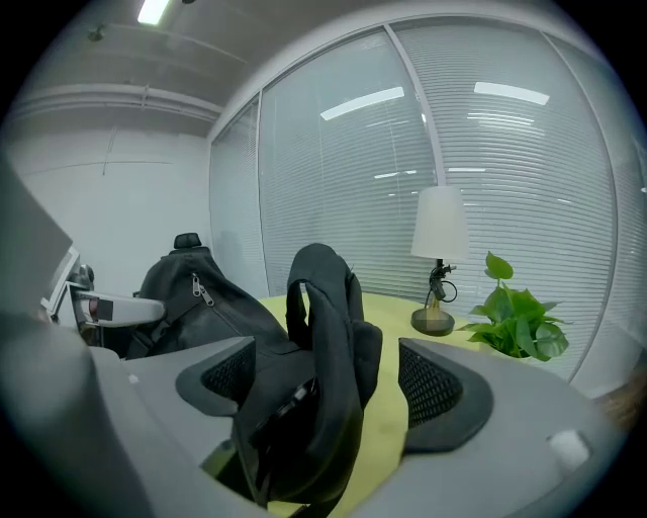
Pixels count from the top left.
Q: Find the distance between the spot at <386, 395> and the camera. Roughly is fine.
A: 8 inches from the camera.
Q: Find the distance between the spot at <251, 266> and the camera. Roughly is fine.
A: 48 inches from the camera.
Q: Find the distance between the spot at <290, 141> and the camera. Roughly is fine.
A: 32 inches from the camera.
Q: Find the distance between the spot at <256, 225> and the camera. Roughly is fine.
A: 43 inches from the camera.
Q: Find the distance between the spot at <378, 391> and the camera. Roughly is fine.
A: 9 inches from the camera.
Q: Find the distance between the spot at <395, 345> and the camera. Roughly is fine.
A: 13 inches from the camera.
